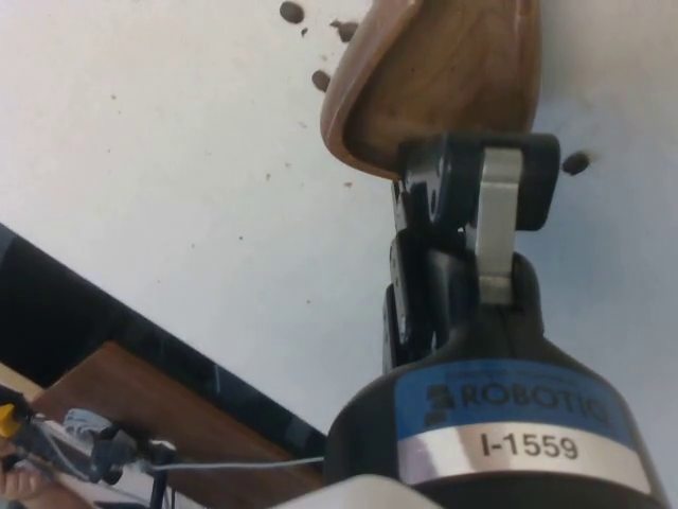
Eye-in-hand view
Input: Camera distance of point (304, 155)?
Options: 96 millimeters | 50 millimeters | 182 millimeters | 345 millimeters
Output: 345 millimeters
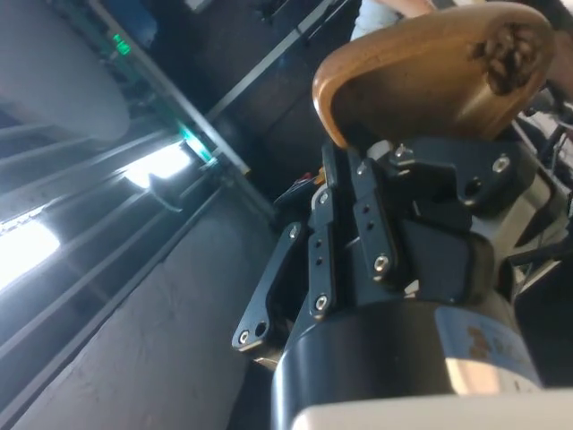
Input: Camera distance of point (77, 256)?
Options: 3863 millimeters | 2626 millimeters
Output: 2626 millimeters
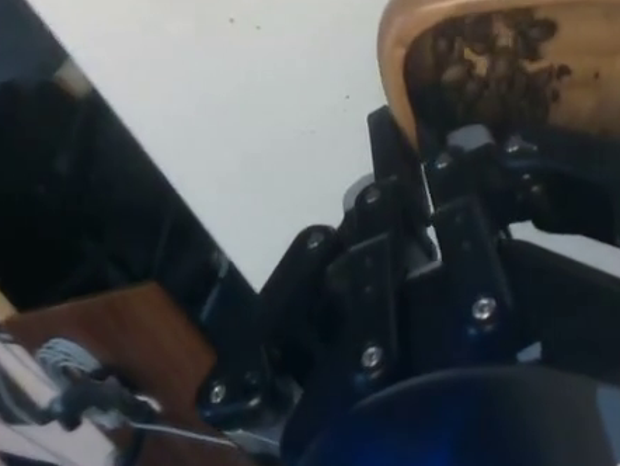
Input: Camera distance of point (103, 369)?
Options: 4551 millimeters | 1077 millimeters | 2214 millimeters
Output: 1077 millimeters
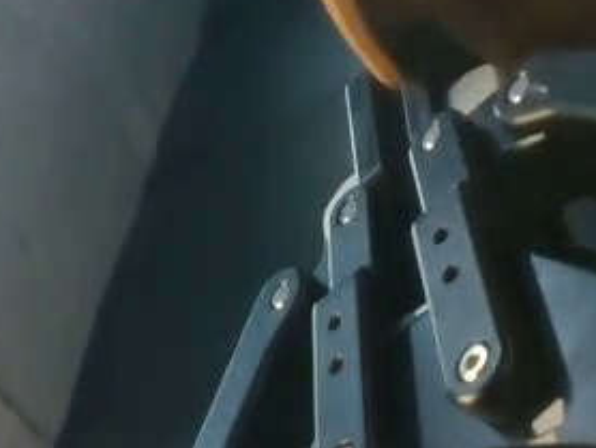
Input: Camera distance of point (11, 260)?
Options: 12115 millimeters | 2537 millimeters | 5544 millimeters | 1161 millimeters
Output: 2537 millimeters
